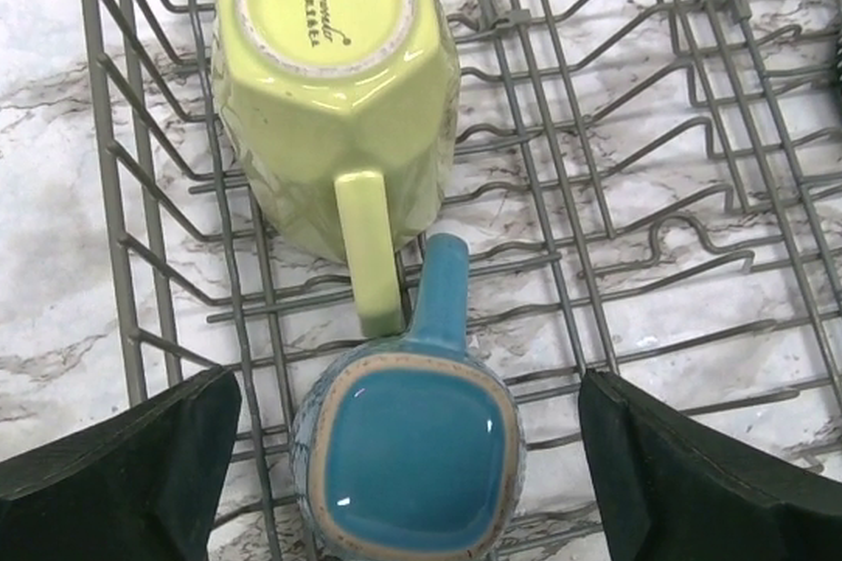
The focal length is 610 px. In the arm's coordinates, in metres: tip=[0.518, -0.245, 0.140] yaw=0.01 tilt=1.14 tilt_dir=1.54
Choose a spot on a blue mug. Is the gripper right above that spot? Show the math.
Blue mug: pixel (407, 437)
Going straight down, the gripper lands at: (407, 386)
Gap right in the image ≈ 0.001 m
Gap up in the image ≈ -0.012 m
Image right, in the arm's axes = (cos(yaw), sin(yaw)) = (cos(0.01), sin(0.01)) = (1.000, 0.010)
Image up, in the arm's axes = (-sin(yaw), cos(yaw)) = (-0.010, 1.000)
Move = gap right · image right + gap up · image up = 0.001 · (1.000, 0.010) + (-0.012) · (-0.010, 1.000) = (0.001, -0.012) m
New position = tip + move = (0.518, -0.245) + (0.001, -0.012) = (0.519, -0.257) m
Length of the move = √(0.001² + (-0.012)²) = 0.012 m
Lined up (within 0.02 m)? 0.012 < 0.02, so yes
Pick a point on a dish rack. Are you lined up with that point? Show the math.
Dish rack: pixel (721, 199)
Going straight down, the gripper lands at: (407, 386)
Gap right in the image ≈ 0.157 m
Gap up in the image ≈ 0.108 m
Image right, in the arm's axes = (cos(yaw), sin(yaw)) = (cos(0.01), sin(0.01)) = (1.000, 0.010)
Image up, in the arm's axes = (-sin(yaw), cos(yaw)) = (-0.010, 1.000)
Move = gap right · image right + gap up · image up = 0.157 · (1.000, 0.010) + 0.108 · (-0.010, 1.000) = (0.156, 0.110) m
New position = tip + move = (0.518, -0.245) + (0.156, 0.110) = (0.674, -0.135) m
Length of the move = √(0.156² + 0.110²) = 0.191 m
Lined up (within 0.02 m)? 0.191 ≥ 0.02, so no
